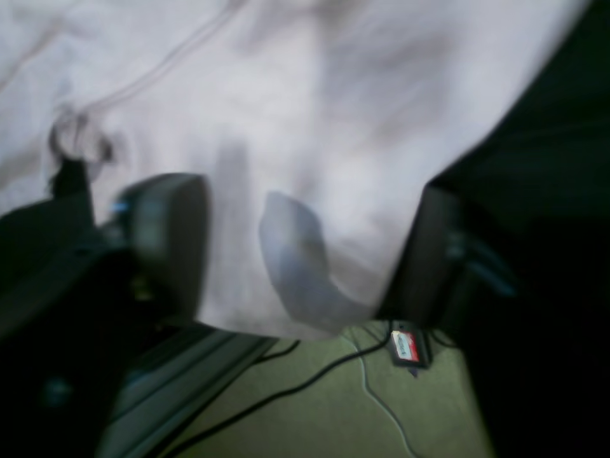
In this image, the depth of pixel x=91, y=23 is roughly 16.4 cm.
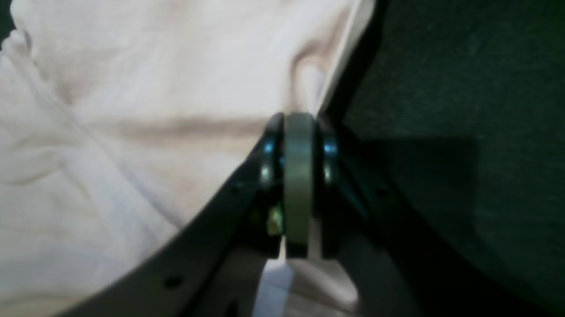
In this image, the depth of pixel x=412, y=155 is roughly 12.7 cm.
